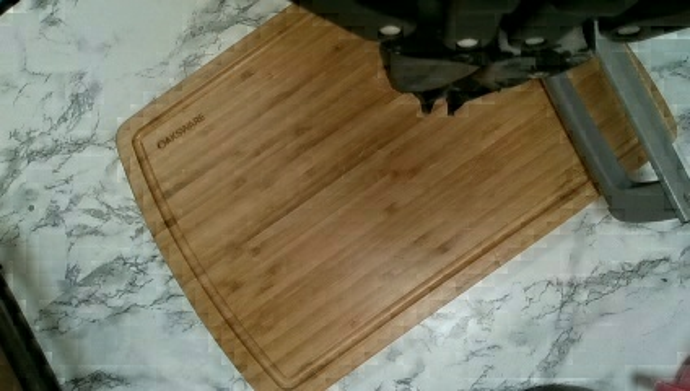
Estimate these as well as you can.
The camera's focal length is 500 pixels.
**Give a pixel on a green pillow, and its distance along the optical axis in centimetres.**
No green pillow in view

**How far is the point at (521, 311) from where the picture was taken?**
41.4 cm

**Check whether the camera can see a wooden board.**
Yes

